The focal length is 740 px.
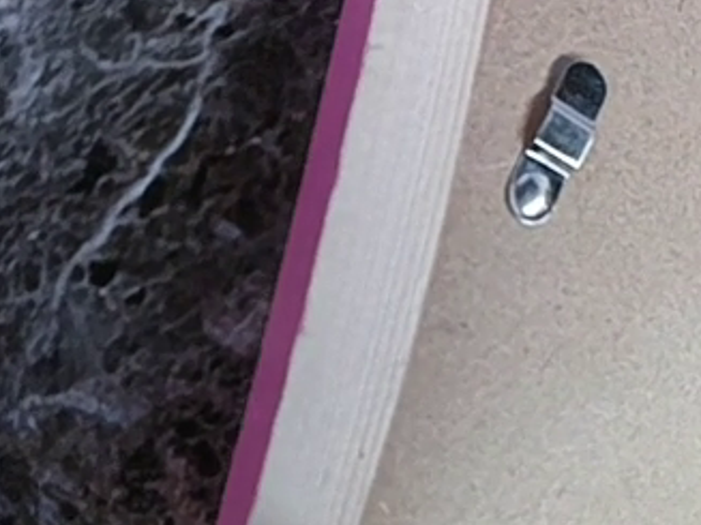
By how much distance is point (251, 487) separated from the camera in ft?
0.284

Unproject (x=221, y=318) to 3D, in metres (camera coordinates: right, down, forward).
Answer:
(-0.018, 0.008, 0.101)

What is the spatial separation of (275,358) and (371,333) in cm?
1.2

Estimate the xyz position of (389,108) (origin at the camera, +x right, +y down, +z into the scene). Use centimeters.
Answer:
(0.5, -1.8, 8.4)

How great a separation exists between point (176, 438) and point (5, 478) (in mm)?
26

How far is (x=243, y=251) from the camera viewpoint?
101mm

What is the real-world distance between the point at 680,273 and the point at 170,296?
0.254 ft

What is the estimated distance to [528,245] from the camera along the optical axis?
4.01 inches

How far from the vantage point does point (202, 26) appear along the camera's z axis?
96 mm

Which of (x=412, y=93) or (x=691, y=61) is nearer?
(x=412, y=93)

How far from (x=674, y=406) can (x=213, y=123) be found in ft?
0.276

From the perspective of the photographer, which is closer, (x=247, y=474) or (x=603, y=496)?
(x=247, y=474)

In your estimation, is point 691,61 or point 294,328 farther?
point 691,61

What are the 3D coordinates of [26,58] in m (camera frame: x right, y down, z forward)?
(-0.043, -0.028, 0.090)

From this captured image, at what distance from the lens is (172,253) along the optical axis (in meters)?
0.098

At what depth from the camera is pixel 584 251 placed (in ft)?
0.342

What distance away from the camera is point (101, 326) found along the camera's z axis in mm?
97

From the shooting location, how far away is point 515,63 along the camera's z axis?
0.099 m

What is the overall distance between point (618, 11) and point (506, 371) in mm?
56

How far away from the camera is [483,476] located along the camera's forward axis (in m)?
0.104
